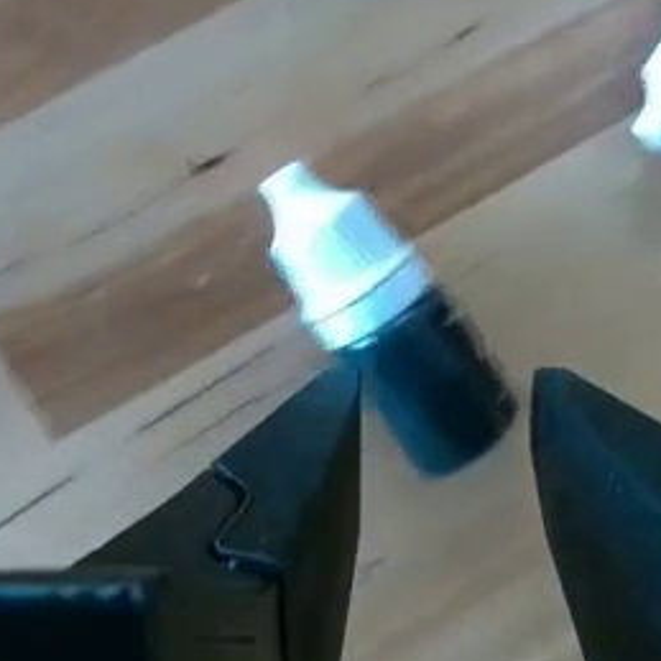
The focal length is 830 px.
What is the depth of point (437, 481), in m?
0.13
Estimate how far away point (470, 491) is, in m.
0.13
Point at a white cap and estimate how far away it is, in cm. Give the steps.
Position in the image: (353, 269)
Edge pixels: (282, 168), (385, 323)
Size in the image = √((385 - 282)² + (323 - 168)²) = 186 px
Real size ≈ 2.8 cm
Depth = focal length · real size / size in the image = 830 · 2.8 / 186 = 12.5 cm
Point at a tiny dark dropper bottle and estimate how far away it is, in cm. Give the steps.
Position in the image: (381, 317)
Edge pixels: (273, 174), (486, 448)
Size in the image = √((486 - 273)² + (448 - 174)²) = 347 px
Real size ≈ 5.1 cm
Depth = focal length · real size / size in the image = 830 · 5.1 / 347 = 12.2 cm
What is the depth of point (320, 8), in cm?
12.3
